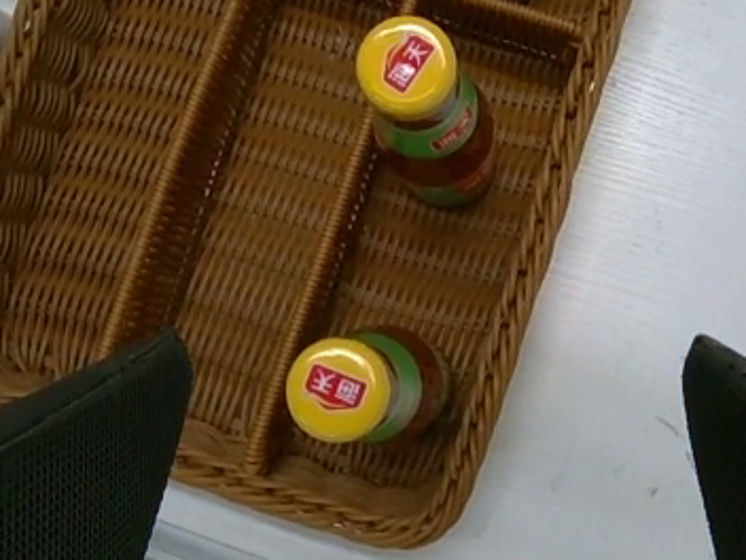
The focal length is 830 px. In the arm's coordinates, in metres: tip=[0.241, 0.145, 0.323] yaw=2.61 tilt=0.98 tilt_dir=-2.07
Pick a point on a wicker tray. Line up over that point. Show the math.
Wicker tray: at (174, 170)
Spot straight below the gripper: (484, 341)
Error right in the image ≈ -0.156 m
Error up in the image ≈ 0.084 m
Image right, in the arm's axes = (cos(yaw), sin(yaw)) = (cos(2.61), sin(2.61)) = (-0.862, 0.507)
Image up, in the arm's axes = (-sin(yaw), cos(yaw)) = (-0.507, -0.862)
Move = error right × image right + error up × image up = -0.156 × (-0.862, 0.507) + 0.084 × (-0.507, -0.862) = (0.092, -0.151) m
Goal = tip + move = (0.241, 0.145) + (0.092, -0.151) = (0.333, -0.006) m
Distance to move = √(0.092² + (-0.151)²) = 0.177 m
Lined up before the move (within 0.02 m)? 0.177 ≥ 0.02, so no
